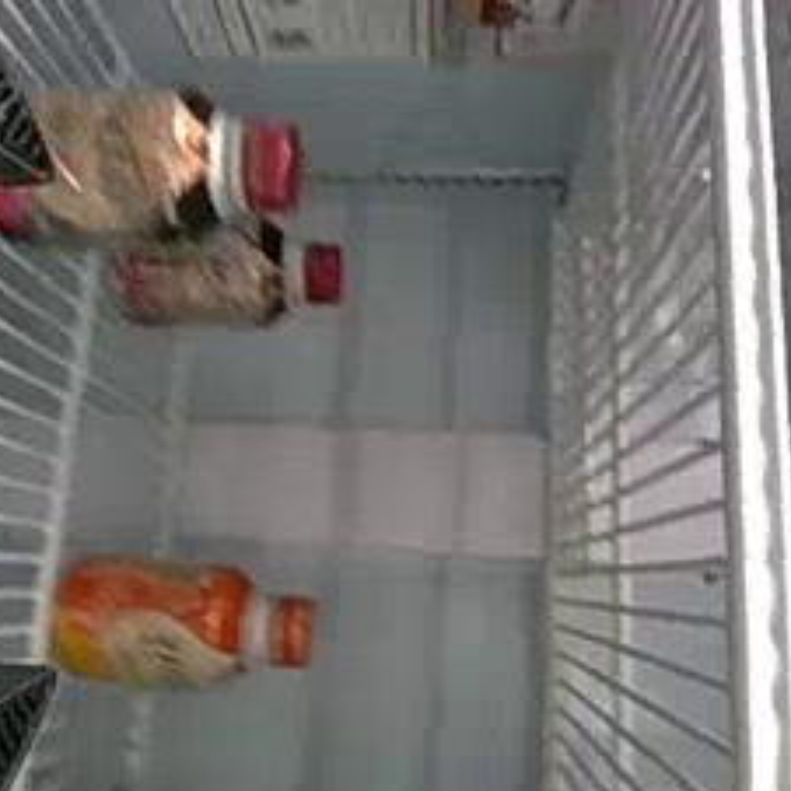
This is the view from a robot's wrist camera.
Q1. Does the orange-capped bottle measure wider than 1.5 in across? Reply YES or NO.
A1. YES.

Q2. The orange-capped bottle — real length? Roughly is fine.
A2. Maybe 5 in.

